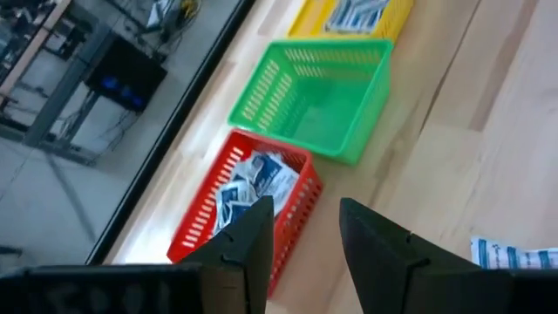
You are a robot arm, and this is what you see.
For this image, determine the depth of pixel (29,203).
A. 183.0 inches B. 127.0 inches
B
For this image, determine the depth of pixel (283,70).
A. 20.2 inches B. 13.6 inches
B
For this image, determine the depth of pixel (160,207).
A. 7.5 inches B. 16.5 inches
B
